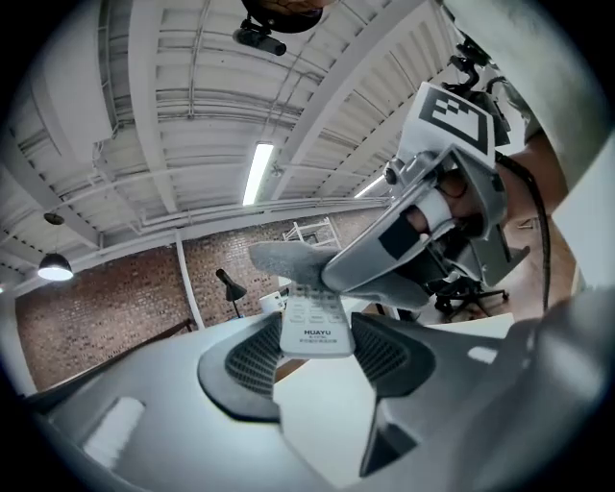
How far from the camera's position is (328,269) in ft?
0.333

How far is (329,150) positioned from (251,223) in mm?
2156

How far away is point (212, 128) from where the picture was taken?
124.2 cm

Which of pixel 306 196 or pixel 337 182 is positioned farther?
pixel 306 196

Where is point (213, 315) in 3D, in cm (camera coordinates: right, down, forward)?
(-163.2, 123.0, 203.7)

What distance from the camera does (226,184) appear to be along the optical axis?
2.239 meters

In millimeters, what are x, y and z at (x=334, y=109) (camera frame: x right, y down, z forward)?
(288, -1592, 1350)

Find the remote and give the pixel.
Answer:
(316, 326)

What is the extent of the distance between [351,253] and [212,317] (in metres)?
2.840

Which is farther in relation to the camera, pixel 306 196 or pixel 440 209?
pixel 306 196

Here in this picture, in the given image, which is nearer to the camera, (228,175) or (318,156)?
(228,175)

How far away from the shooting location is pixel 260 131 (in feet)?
5.232

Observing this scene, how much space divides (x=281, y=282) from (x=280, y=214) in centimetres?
179.2

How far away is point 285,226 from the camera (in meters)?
3.388

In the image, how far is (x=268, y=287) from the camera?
2.694m

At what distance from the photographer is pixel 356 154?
2.782 meters

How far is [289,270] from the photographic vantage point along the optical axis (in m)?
0.114

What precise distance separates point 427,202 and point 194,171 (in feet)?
8.481
